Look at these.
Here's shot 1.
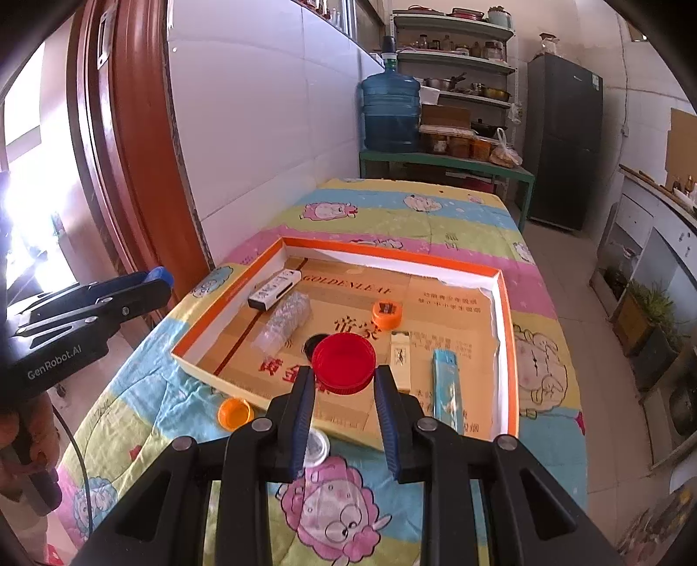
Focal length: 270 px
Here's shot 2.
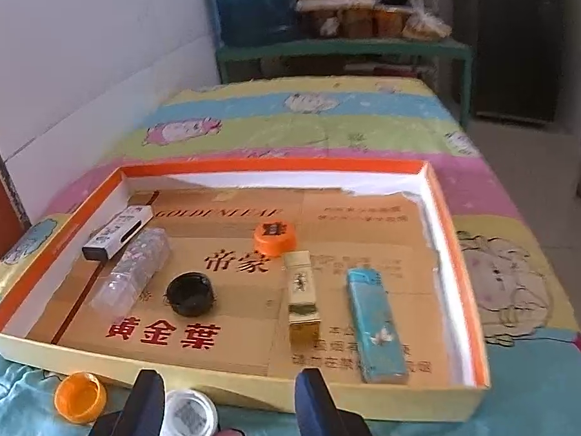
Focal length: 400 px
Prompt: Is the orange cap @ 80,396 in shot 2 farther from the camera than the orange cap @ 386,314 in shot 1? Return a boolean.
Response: False

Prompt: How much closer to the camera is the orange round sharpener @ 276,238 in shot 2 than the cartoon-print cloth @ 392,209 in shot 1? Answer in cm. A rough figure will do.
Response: 24 cm

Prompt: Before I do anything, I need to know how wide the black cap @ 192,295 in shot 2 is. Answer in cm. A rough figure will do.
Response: ~3 cm

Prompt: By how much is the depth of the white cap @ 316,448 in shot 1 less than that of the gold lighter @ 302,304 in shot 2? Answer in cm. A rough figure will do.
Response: 5 cm

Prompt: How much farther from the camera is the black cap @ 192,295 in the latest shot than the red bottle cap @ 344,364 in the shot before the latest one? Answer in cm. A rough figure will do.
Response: 13 cm

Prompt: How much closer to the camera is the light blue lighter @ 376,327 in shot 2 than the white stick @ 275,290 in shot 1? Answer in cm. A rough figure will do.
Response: 9 cm

